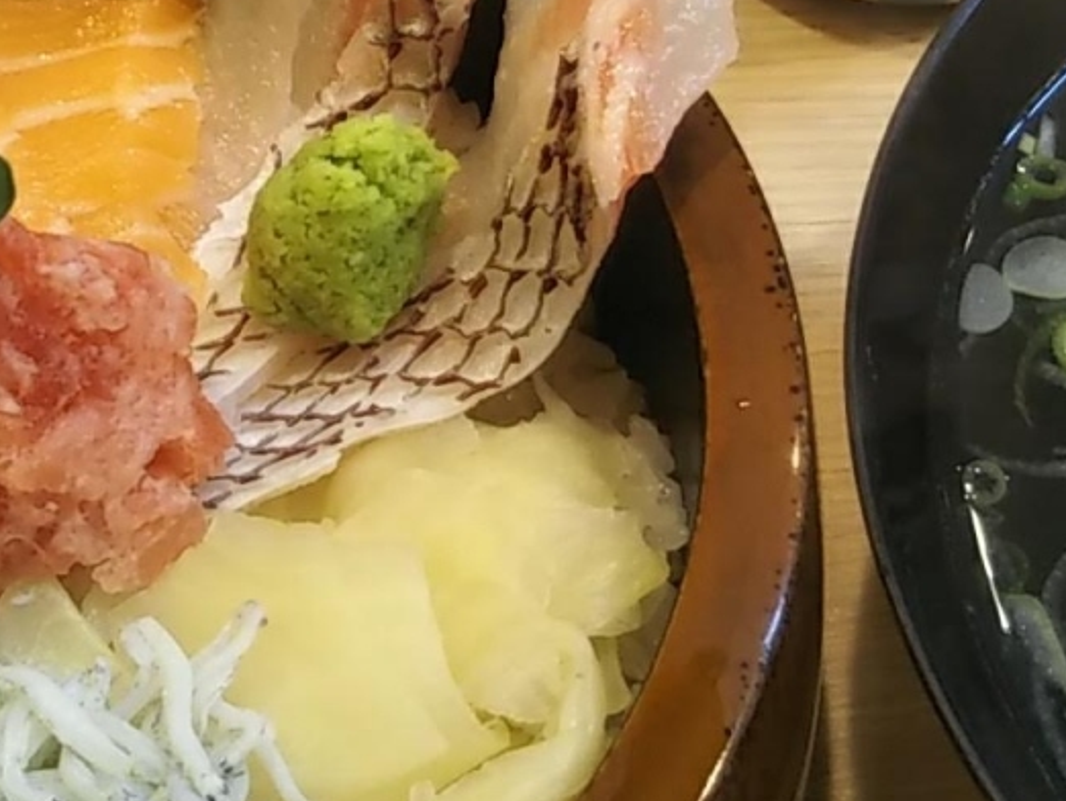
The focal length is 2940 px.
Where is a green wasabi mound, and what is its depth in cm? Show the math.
Position in the image: (346, 227)
Endpoints: (280, 325), (411, 125)
Span in the image = √((411 − 280)² + (325 − 125)²) = 239 px
Actual span ≈ 2.3 cm
Distance from the camera = focal length × actual span ÷ span in the image = 2940 × 2.3 ÷ 239 = 28.3 cm
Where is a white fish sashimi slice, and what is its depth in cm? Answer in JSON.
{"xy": [531, 166], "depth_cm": 28.9}
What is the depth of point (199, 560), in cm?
27.1
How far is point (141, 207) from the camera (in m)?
0.309
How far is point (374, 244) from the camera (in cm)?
28.6
